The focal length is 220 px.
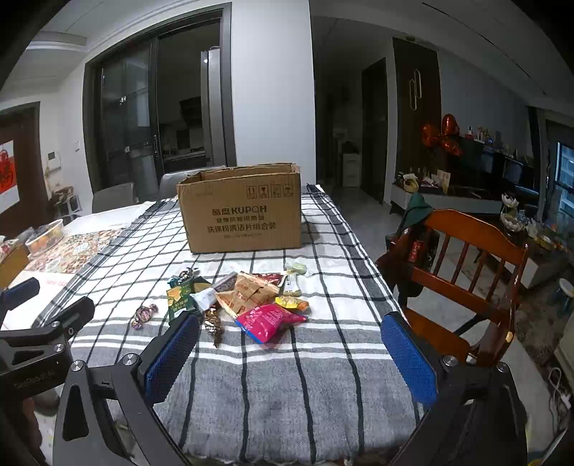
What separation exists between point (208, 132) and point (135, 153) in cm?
72.4

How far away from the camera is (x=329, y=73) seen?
2831 mm

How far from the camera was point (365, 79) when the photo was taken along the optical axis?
258.1 centimetres

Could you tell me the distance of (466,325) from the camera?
436mm

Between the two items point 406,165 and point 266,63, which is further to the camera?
point 406,165

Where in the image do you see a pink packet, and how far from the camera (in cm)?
(269, 321), 24.7 cm

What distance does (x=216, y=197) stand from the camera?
0.379m

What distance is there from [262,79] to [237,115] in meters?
0.329

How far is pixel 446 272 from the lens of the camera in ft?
4.871

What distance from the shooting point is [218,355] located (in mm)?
231

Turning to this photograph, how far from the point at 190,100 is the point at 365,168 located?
318.5 cm

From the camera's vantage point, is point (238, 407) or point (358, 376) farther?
point (358, 376)

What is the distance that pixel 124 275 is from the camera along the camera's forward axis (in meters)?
0.373

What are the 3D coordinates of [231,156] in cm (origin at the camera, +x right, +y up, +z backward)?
(-44.4, 68.6, -152.8)

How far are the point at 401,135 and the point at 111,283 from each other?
278.9 cm

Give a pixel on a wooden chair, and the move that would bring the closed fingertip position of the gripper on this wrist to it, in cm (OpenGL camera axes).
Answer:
(451,286), offset (40.8, -6.4, -31.6)

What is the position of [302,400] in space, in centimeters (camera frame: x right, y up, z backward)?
(1.2, -15.3, -18.2)

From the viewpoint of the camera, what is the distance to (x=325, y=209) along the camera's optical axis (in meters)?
0.640

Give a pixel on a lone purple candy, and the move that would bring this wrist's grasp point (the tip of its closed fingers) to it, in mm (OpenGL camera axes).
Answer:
(144, 315), offset (-220, -67, -138)

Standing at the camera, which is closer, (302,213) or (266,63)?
(302,213)
